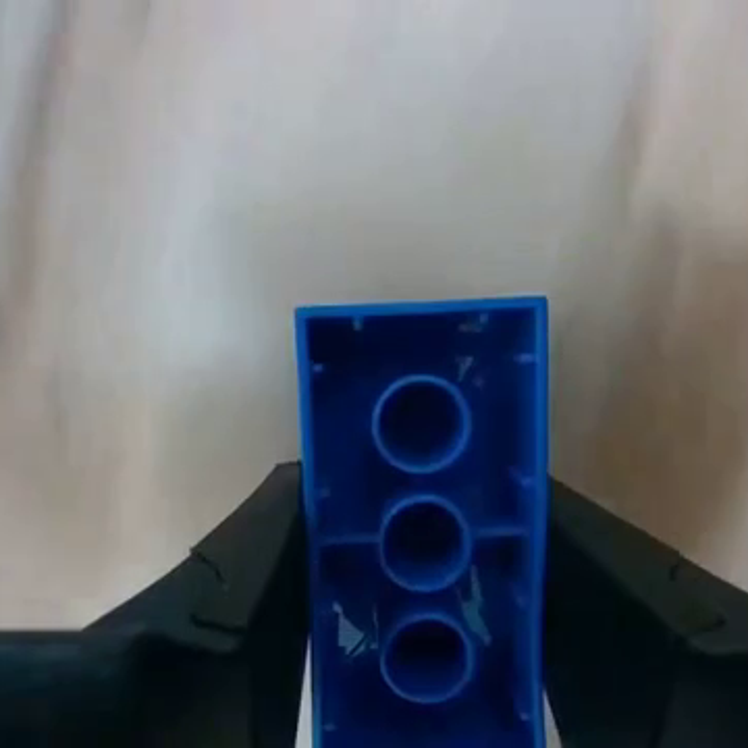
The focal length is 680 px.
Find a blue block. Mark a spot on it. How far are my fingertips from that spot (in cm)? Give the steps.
Where the fingertips would meet: at (415, 497), depth ≈ 11.0 cm
Blue block: at (422, 372), depth ≈ 8.6 cm
Forward = object depth − fingertip depth = 8.6 − 11.0 = -2.4 cm
Right of the fingertips ≈ -0.1 cm
Down from the fingertips ≈ -2.0 cm
Total distance = √(forward² + right² + down²) = √((-2.4)² + (-0.1)² + (-2.0)²) = 3.1 cm
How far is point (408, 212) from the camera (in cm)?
10.5
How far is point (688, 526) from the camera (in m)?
0.12
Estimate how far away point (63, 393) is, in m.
0.11
